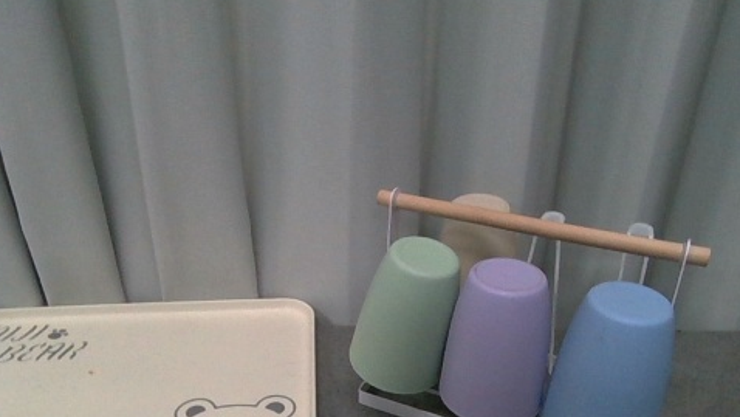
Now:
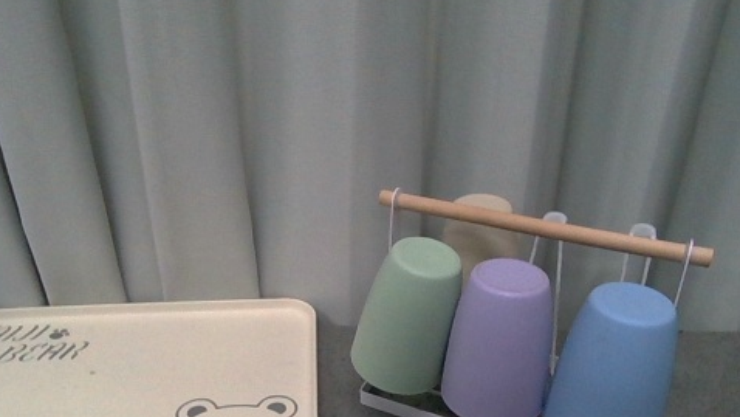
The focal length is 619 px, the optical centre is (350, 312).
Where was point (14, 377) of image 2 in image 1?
[13, 377]
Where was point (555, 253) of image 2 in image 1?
[552, 252]
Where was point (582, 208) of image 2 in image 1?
[580, 208]
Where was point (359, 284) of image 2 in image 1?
[358, 284]
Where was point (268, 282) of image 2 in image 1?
[266, 283]
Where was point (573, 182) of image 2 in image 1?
[571, 181]
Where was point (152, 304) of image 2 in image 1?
[151, 304]
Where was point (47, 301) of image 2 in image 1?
[45, 301]
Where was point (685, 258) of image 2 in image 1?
[682, 257]
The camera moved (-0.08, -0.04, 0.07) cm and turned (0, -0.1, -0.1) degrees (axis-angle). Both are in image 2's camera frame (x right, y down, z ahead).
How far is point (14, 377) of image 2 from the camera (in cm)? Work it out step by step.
In image 1: (13, 377)
Lens distortion: small
With the camera's turn undone = (13, 377) rotated by (0, 0.1, 0.1) degrees = (14, 376)
Shift in y = 376 − 377 = -1 px, too small to triangulate
Estimated depth ≈ 59.0 cm
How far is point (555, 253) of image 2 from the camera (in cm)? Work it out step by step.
In image 1: (552, 252)
Lens distortion: small
With the camera's turn undone = (552, 252) rotated by (0, 0.1, 0.1) degrees = (553, 252)
Shift in x = 553 − 555 = -2 px, too small to triangulate
Estimated depth ≈ 51.4 cm
